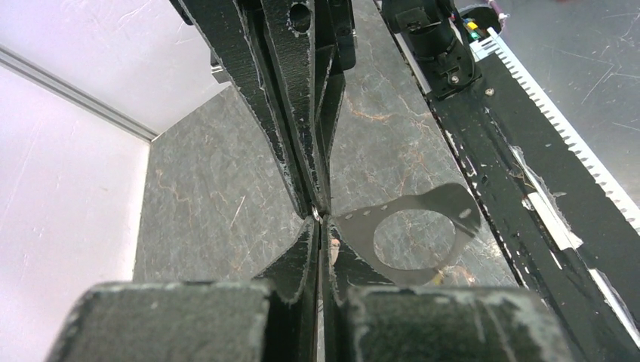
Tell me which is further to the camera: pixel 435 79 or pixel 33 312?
pixel 33 312

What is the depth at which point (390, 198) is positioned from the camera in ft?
1.54

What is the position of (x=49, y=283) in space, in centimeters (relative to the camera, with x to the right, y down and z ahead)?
(-52.1, 19.1, 61.0)

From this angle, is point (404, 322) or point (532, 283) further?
point (532, 283)

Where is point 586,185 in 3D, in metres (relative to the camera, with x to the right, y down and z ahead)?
(0.283, 0.004, 0.350)

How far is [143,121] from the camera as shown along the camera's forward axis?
36.21 inches

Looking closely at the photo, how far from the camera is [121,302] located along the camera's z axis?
1.27 inches

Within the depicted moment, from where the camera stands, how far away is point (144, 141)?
3.082 feet

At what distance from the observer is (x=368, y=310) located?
1.26 inches

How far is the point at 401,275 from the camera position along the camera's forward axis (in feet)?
1.37

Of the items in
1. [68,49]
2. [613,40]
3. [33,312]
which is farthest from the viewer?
[68,49]

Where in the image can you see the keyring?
[358, 234]

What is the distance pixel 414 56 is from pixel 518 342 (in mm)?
570

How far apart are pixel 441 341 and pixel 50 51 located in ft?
3.20

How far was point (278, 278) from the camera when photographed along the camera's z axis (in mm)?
81

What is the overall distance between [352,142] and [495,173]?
226 mm

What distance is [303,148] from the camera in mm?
132

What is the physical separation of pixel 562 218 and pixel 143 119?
0.98 meters
